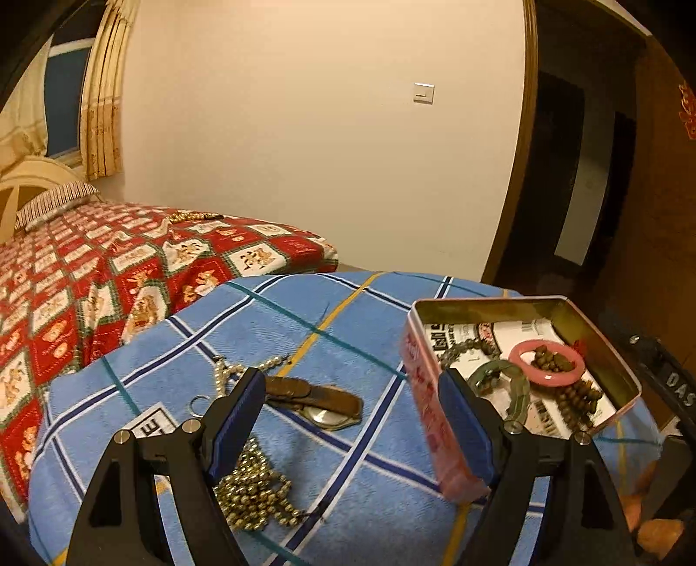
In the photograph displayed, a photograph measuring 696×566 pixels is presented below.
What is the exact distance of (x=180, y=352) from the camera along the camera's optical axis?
0.604 feet

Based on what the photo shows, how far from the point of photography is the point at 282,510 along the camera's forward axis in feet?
0.359

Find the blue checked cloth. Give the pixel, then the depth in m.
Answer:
(304, 322), 0.235 m

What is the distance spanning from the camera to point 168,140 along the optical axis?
140.8 cm

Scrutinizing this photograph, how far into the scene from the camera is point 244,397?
8.8 centimetres

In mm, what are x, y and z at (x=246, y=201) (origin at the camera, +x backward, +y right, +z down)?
(-1470, -640, -602)

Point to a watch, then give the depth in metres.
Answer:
[319,402], 0.165 metres

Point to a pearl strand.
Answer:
(239, 369)

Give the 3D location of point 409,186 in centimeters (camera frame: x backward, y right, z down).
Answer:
(-113.6, 26.8, -52.6)

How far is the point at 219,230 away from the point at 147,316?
23.7cm

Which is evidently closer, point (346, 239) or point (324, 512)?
point (324, 512)

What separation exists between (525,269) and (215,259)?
2.630 m

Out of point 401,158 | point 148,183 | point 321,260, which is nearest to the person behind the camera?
point 321,260

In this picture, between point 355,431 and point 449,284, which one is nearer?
point 355,431

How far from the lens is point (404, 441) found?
0.157m

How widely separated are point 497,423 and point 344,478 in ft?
0.338

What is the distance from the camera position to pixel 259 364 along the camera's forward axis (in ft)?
0.632

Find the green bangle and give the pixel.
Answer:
(504, 385)

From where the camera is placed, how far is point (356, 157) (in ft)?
3.763

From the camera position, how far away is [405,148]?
105.1cm

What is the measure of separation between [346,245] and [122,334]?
4.158ft

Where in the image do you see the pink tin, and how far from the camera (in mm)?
[419, 383], 178 mm
